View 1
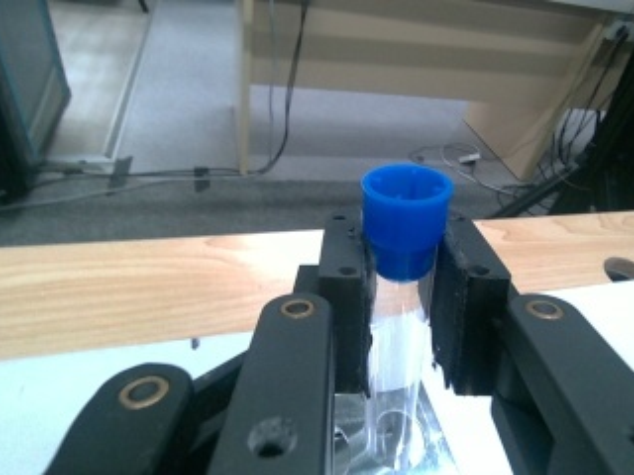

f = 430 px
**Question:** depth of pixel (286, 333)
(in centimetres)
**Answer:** Approximately 6.6 cm.

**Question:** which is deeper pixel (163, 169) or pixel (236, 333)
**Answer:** Pixel (163, 169) is more distant.

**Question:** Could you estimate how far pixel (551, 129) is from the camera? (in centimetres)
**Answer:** Roughly 160.8 cm from the viewpoint.

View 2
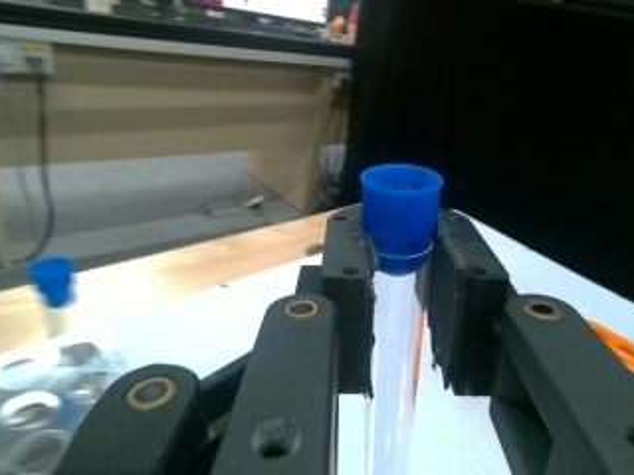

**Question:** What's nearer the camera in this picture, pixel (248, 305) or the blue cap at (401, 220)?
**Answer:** The blue cap at (401, 220), by the look of it.

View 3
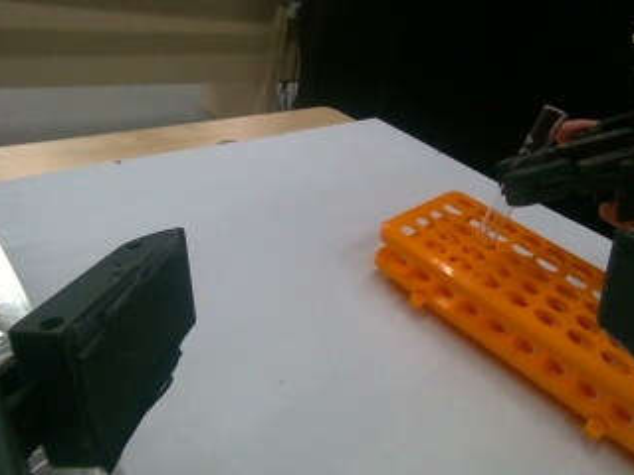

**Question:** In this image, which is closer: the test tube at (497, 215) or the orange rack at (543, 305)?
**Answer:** The orange rack is closer.

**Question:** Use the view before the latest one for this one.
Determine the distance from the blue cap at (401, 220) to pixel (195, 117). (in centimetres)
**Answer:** Close to 160.2 cm.

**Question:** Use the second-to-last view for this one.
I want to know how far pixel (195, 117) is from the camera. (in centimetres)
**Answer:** It's 157.2 cm away.

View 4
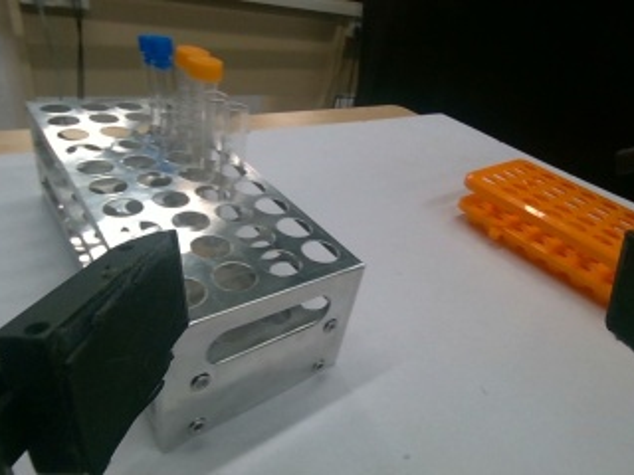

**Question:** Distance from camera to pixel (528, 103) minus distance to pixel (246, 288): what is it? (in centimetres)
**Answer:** About 105.3 cm further away.

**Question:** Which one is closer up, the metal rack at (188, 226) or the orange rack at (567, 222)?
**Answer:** Closer: the metal rack

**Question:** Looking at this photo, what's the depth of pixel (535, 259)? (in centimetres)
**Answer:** About 38.2 cm from the camera.

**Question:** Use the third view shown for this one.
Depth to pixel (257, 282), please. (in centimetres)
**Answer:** Maybe 32.3 cm.

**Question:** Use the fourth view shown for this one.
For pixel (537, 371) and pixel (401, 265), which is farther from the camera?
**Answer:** I think pixel (401, 265).

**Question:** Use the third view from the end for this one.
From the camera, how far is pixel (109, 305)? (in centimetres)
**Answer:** That's 38.3 cm.

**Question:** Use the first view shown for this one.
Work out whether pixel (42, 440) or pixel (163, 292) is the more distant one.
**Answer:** pixel (163, 292)

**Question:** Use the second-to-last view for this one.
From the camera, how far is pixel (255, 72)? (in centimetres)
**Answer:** The depth is 185.7 cm.

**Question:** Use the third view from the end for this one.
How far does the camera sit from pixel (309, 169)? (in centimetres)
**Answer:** Somewhere near 196.8 cm.

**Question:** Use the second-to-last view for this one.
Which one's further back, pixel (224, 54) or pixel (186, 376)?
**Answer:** Pixel (224, 54) is more distant.

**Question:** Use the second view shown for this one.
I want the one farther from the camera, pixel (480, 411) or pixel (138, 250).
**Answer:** Pixel (138, 250) is the more distant one.

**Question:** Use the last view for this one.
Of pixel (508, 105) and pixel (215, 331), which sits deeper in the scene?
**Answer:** Pixel (508, 105) is further.

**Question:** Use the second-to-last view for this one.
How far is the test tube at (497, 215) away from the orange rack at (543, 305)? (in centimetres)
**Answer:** Roughly 8.1 cm in a straight line.

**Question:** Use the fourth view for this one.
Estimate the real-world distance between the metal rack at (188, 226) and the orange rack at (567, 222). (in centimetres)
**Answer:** Straight line: 31.2 cm.

